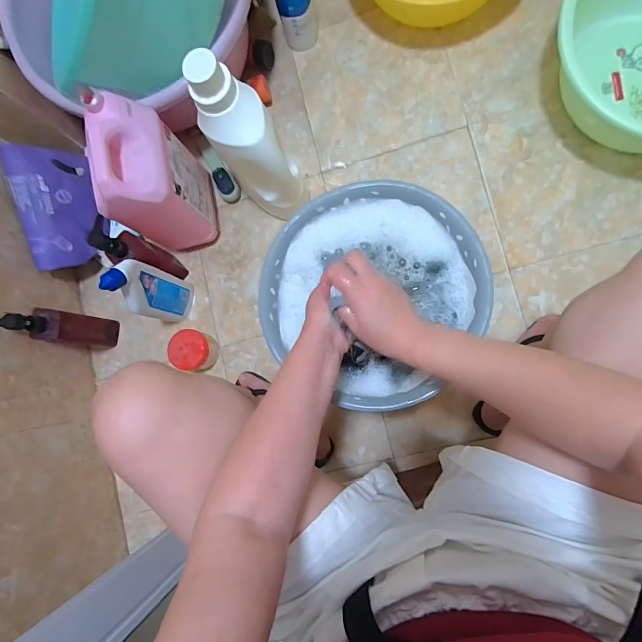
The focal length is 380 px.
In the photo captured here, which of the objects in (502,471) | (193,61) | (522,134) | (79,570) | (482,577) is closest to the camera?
(482,577)

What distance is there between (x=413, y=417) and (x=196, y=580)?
50.6cm

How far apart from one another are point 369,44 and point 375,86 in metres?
0.07

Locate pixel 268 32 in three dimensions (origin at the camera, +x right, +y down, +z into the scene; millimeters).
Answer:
(-97, -526, 736)

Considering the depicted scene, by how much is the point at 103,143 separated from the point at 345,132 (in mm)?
405

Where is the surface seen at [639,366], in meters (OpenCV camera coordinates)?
(0.244, 0.036, 0.283)

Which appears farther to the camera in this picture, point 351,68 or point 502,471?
point 351,68

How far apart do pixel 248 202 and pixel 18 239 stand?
381 millimetres

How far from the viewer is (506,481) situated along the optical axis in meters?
0.36

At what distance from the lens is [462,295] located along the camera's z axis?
486 millimetres

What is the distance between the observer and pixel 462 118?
694 millimetres

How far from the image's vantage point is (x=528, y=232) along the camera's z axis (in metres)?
0.67

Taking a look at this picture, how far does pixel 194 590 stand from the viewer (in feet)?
0.72

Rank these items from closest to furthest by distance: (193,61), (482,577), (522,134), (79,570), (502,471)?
(482,577), (502,471), (193,61), (79,570), (522,134)

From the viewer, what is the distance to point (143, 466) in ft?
0.98

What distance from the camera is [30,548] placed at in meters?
0.47

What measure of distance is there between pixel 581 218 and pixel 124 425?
0.75 m

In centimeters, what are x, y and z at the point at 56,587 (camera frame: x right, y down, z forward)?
(-35.1, 35.5, 47.8)

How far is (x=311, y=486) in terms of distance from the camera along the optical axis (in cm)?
38.0

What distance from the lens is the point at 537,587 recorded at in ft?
0.92

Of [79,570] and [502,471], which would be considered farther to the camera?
[79,570]

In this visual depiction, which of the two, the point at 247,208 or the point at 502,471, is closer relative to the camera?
the point at 502,471

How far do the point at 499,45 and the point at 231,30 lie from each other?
45.5 centimetres
